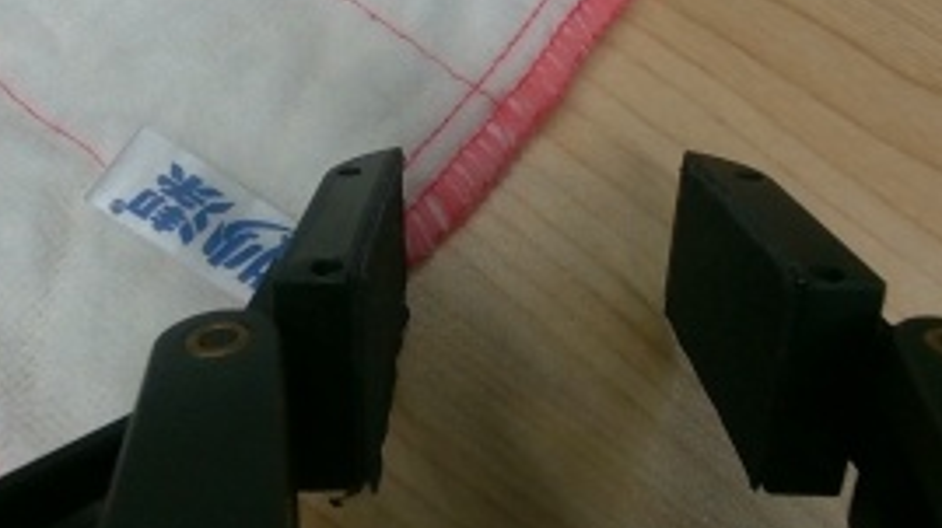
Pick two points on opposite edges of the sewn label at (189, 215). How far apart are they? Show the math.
Real size ≈ 1.3 cm
Endpoints: (167, 250), (217, 173)
Size in pixels = sqrt((217 - 167)^2 + (250 - 173)^2) = 92 px
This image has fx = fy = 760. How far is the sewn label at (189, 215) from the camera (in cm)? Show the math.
Distance = focal length * real size / size in pixels = 760 * 1.3 / 92 = 10.7 cm
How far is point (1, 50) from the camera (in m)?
0.122
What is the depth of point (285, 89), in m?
0.123
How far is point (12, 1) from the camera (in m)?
0.126
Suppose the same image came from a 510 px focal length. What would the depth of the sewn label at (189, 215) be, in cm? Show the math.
Distance = focal length * real size / size in pixels = 510 * 1.3 / 92 = 7.2 cm
